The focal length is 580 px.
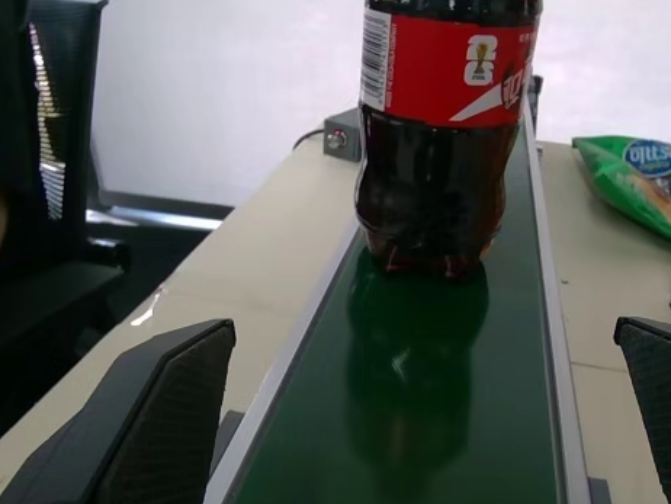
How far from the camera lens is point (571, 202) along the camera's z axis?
48.1 cm

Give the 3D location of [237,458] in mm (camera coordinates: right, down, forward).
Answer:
(-26, 55, 152)

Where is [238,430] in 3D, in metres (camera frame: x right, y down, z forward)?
(-0.027, 0.051, 0.162)

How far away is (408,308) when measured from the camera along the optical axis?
0.211m

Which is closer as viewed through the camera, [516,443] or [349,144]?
[516,443]

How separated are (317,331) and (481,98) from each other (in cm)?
9.7

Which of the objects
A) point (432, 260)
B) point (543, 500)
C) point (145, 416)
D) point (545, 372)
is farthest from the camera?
point (432, 260)

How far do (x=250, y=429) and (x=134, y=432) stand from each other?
102mm

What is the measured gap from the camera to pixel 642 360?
9.1 cm

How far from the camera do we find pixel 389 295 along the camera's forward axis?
0.219m

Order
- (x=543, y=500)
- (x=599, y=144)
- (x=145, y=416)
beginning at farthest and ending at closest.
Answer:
(x=599, y=144) > (x=543, y=500) > (x=145, y=416)

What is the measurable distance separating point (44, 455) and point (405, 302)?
16.3 cm

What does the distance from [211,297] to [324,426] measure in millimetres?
220

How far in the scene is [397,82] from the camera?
199mm

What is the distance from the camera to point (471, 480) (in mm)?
143

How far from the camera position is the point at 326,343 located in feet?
0.638

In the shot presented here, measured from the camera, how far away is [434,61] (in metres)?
0.189

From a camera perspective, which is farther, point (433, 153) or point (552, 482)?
point (433, 153)

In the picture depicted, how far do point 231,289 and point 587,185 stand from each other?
33.5 centimetres

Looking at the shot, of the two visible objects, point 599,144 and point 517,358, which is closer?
point 517,358

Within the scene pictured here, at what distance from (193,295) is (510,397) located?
24.7 cm

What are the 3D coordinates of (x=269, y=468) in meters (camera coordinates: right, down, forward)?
(-0.017, 0.056, 0.148)

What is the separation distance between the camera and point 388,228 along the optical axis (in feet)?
0.739
